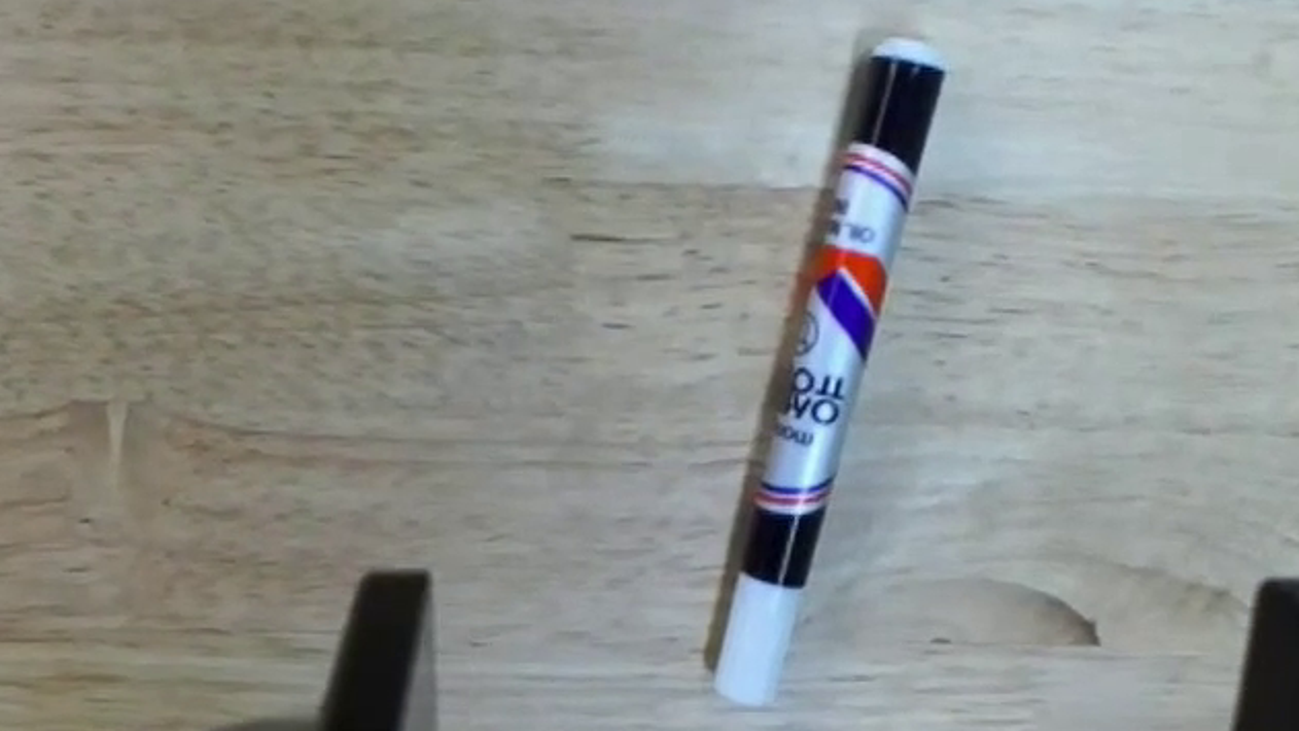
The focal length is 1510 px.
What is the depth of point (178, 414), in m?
0.329
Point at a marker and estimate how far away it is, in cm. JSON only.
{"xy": [834, 342], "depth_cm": 32.0}
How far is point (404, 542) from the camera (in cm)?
33.8
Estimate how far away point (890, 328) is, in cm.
33.5
